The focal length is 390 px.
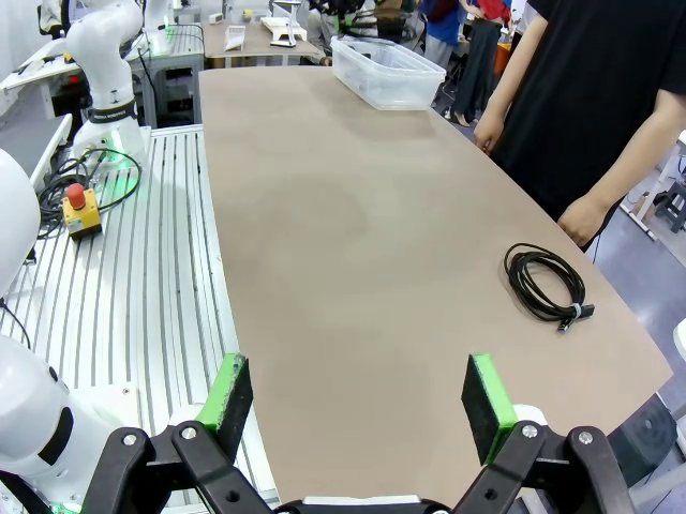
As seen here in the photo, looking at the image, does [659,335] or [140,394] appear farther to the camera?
[659,335]

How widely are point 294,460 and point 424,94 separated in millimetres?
877

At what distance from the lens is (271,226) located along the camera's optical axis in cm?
53.9

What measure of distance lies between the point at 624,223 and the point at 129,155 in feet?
10.49

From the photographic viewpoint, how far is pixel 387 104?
34.99 inches

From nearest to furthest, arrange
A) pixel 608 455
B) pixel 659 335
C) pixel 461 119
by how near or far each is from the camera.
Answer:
pixel 608 455 → pixel 659 335 → pixel 461 119

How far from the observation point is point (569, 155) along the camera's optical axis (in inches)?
29.50

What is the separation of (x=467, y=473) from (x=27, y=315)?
0.71 metres

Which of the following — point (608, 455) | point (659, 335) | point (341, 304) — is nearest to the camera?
point (608, 455)

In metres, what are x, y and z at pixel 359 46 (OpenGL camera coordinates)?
(0.047, 0.665, -1.040)

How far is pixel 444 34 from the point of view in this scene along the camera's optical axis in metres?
2.76

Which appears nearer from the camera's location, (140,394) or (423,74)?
(140,394)

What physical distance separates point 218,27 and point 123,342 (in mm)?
2384

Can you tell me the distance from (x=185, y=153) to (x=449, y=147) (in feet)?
2.16

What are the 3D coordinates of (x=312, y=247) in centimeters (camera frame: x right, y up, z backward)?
(-4.3, 2.5, -52.0)

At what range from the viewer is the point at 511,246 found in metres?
0.56

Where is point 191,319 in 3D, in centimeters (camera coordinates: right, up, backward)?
(-24.3, -8.4, -57.9)

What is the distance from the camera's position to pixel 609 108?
640mm

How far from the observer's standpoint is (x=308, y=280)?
0.48 meters

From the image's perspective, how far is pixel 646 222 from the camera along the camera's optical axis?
2518 mm

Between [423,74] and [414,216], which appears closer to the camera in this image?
[414,216]

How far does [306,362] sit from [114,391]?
0.977 feet

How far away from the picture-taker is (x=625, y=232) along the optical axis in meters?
2.38
